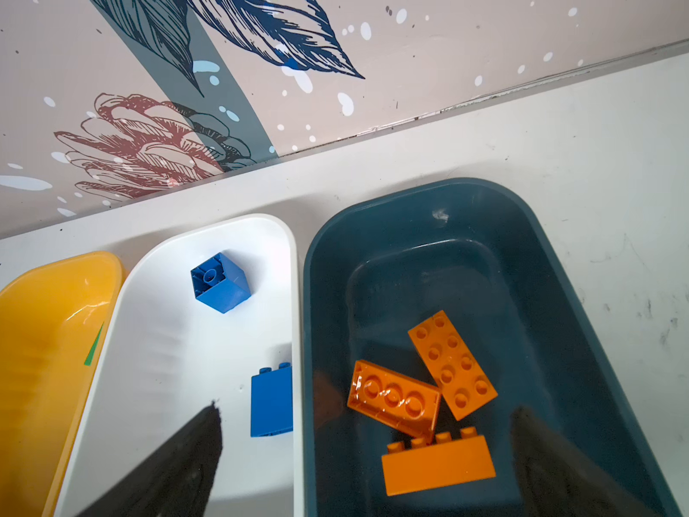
Is it accurate to tell a viewer of this photo that the blue brick near (271, 404) sits on the left side of the orange brick near (446, 464)?
A: no
B: yes
B: yes
If a cursor that belongs on the blue brick near (271, 404) sat on the orange lego near (469, 392) instead, which way would it be off, right or left?
A: left
B: right
B: right
After a vertical cut through the gripper's center, which piece, right or left, should I keep to get rid of the orange brick near (446, 464)?
A: left
B: right
A: left
If the camera pans steadily, which direction, right or left, makes the orange lego near (469, 392) drop out of view soonest?
A: left
B: right
A: left
